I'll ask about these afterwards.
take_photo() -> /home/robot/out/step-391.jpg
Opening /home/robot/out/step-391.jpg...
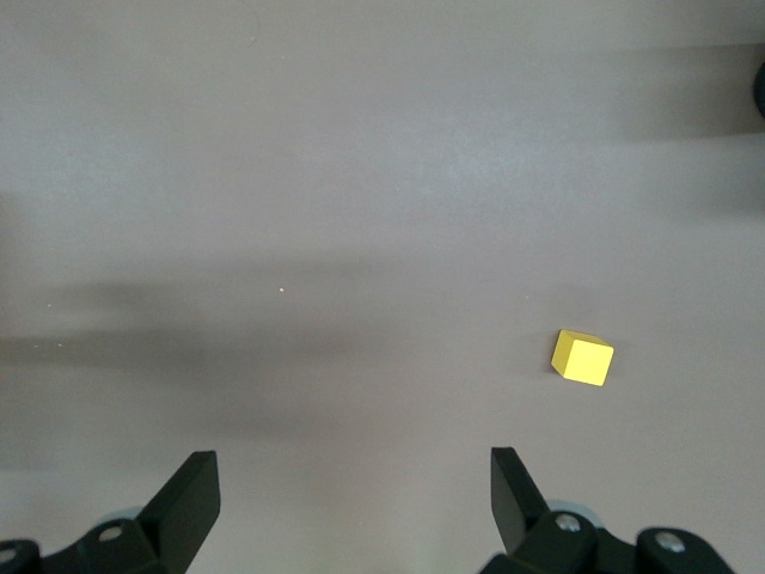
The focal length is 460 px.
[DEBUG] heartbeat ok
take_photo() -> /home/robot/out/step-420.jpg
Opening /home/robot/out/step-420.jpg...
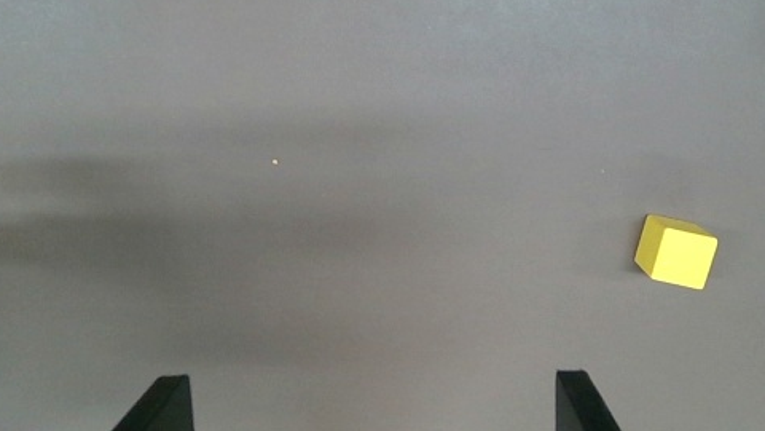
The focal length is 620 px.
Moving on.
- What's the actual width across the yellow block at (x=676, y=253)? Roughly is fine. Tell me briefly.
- 67 millimeters
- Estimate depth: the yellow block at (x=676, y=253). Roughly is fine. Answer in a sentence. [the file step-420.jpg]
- It's about 546 millimeters away.
